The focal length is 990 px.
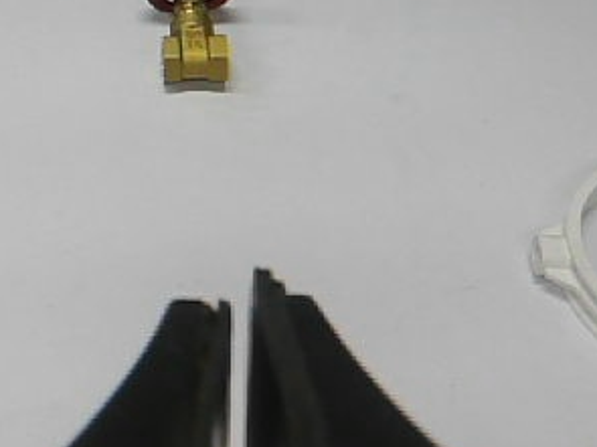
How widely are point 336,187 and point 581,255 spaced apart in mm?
113

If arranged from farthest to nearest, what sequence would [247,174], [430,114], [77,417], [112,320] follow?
1. [430,114]
2. [247,174]
3. [112,320]
4. [77,417]

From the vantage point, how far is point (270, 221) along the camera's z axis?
1.498 feet

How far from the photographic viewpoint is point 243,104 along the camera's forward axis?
508 mm

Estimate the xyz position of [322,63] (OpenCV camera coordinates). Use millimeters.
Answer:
(13, -87, 535)

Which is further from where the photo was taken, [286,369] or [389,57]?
[389,57]

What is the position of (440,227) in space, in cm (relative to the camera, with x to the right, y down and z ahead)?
(6.5, 0.2, 46.4)

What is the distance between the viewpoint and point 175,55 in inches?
19.53

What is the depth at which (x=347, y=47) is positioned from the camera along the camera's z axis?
1.791 feet

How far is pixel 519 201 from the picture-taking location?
48.0cm

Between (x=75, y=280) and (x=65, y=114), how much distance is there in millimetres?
106

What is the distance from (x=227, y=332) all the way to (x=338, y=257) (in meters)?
0.328

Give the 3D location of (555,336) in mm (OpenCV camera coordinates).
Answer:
(107, 46, 429)

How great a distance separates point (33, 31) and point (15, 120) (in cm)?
7.2

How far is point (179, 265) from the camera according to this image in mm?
435

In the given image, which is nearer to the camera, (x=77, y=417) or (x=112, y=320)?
(x=77, y=417)

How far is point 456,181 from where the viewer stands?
48.6 centimetres

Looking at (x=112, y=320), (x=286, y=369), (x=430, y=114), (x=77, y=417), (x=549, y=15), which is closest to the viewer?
(x=286, y=369)

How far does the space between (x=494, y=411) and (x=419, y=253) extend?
0.081m

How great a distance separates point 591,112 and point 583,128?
0.048ft

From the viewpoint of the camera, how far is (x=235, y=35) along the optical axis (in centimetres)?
54.4

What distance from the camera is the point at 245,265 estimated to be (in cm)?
43.9

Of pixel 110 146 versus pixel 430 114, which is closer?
pixel 110 146
